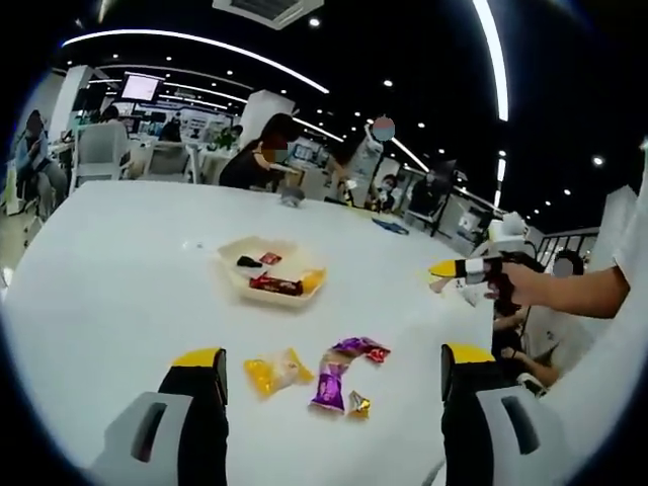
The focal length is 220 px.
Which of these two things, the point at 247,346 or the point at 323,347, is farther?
the point at 323,347

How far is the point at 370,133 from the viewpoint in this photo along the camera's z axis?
1.422 meters

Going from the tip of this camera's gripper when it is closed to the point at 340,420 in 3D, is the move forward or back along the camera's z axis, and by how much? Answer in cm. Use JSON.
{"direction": "forward", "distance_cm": 6.1}

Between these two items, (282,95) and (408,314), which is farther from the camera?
(282,95)

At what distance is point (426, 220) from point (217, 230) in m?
2.005

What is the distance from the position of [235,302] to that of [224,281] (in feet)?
0.176

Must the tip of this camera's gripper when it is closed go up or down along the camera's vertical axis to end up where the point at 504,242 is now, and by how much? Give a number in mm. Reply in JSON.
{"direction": "up", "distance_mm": 61}

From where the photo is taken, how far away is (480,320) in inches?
21.71

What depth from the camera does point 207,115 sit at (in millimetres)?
4300

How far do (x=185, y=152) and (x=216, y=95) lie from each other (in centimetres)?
497.0

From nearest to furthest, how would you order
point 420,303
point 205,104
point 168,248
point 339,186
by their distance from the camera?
point 168,248 < point 420,303 < point 339,186 < point 205,104

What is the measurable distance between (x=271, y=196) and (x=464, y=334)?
0.998 metres

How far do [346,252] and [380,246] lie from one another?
26.2 centimetres

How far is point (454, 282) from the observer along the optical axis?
81.1 centimetres

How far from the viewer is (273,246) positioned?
0.483 m

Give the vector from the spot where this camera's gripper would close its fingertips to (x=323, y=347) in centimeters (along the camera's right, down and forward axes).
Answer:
(-0.7, 9.4, 16.7)

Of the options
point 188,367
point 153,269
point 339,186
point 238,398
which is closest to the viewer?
point 188,367

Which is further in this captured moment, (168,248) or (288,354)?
(168,248)

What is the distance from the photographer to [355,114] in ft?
15.005

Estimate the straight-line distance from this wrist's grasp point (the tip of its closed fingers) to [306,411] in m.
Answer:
0.145

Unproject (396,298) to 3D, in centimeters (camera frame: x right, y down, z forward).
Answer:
(16.7, 12.4, 51.4)

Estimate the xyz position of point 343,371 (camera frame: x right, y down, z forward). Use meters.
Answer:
(0.019, 0.164, 0.255)

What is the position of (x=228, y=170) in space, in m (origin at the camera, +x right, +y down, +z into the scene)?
(-0.554, -0.426, 1.025)

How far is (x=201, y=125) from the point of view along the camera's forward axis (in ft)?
14.189

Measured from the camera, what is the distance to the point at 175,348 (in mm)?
186

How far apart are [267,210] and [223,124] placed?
5.594 metres

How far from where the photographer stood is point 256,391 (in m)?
0.189
